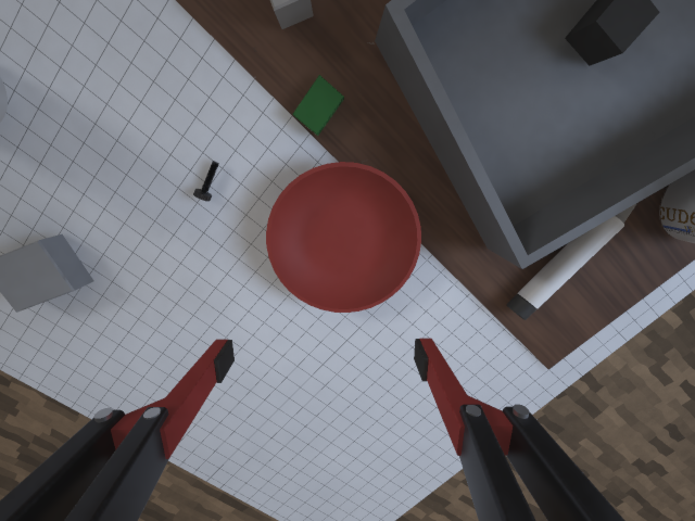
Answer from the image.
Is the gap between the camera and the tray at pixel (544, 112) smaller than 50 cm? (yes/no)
Yes.

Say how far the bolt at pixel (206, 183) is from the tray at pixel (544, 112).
24.6 cm.

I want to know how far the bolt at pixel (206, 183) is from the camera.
22.3 cm.

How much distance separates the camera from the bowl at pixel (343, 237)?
23.9 cm.

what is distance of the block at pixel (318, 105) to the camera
20.4 cm.

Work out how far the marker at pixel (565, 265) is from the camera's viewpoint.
23.8 cm.

